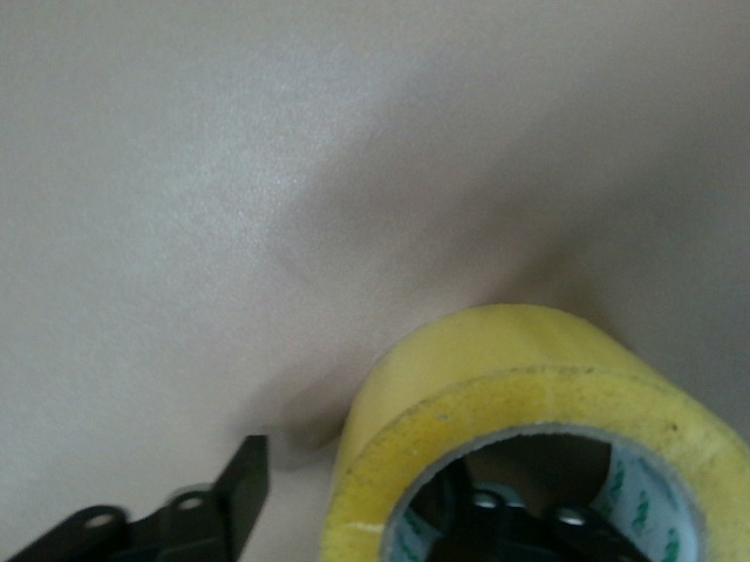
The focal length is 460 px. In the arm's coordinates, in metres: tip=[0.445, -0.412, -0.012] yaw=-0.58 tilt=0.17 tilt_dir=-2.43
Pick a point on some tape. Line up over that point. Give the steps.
Tape: at (500, 374)
Spot straight below the gripper: (350, 457)
Error right in the picture ≈ 0.040 m
Error up in the picture ≈ 0.057 m
Picture right, in the arm's axes = (cos(yaw), sin(yaw)) = (cos(-0.58), sin(-0.58)) = (0.836, -0.548)
Picture up, in the arm's axes = (-sin(yaw), cos(yaw)) = (0.548, 0.836)
Move = error right × picture right + error up × picture up = 0.040 × (0.836, -0.548) + 0.057 × (0.548, 0.836) = (0.065, 0.026) m
Target = tip + move = (0.445, -0.412) + (0.065, 0.026) = (0.510, -0.386) m
Distance to move = √(0.065² + 0.026²) = 0.070 m
Already lined up (within 0.02 m)? 0.070 ≥ 0.02, so no
